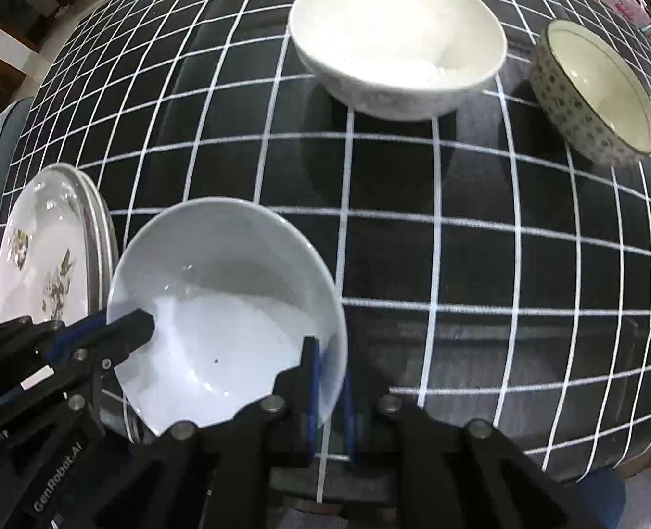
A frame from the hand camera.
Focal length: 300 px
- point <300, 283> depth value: 153 millimetres
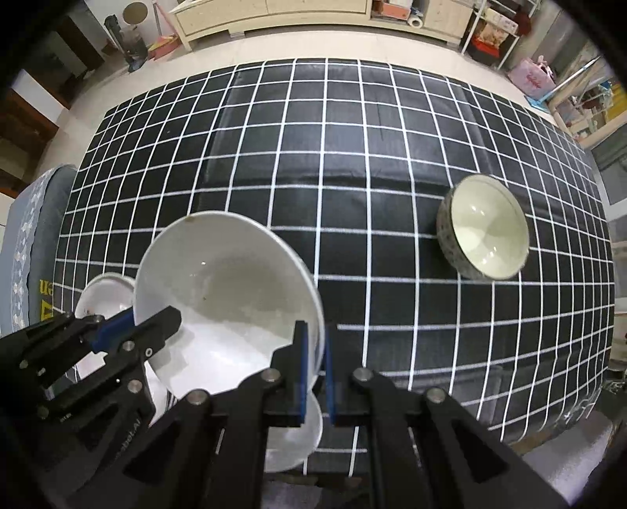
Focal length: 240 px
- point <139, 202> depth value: 284 millimetres
